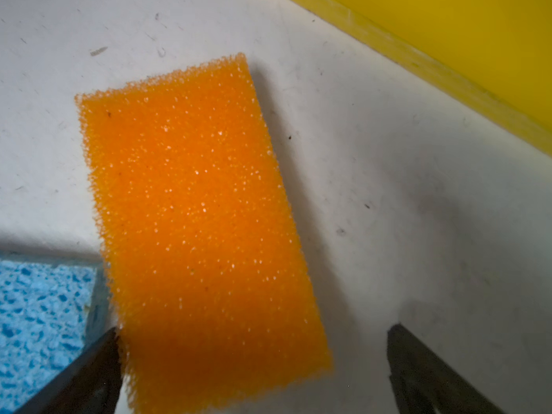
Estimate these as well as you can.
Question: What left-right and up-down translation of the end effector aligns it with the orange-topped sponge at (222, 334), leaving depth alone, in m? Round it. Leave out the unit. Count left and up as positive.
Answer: (+0.01, +0.00)

